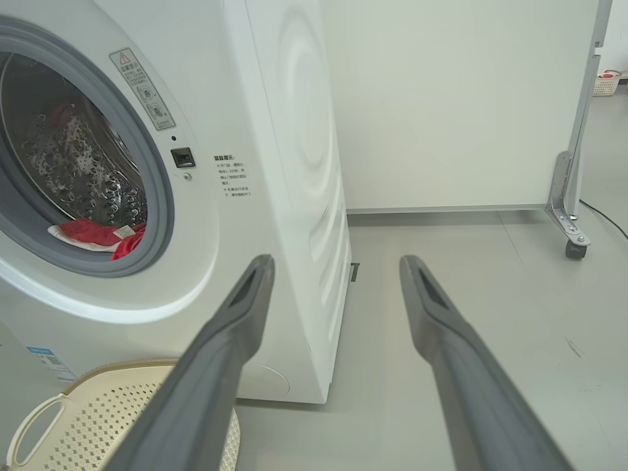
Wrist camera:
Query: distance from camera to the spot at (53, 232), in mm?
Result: about 472 mm
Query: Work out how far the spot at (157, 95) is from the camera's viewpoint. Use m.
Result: about 0.314 m
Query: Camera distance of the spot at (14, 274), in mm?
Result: about 486 mm
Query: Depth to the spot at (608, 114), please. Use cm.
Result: about 166.8 cm
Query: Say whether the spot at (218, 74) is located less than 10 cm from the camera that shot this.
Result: no
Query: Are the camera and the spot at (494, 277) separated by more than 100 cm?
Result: no
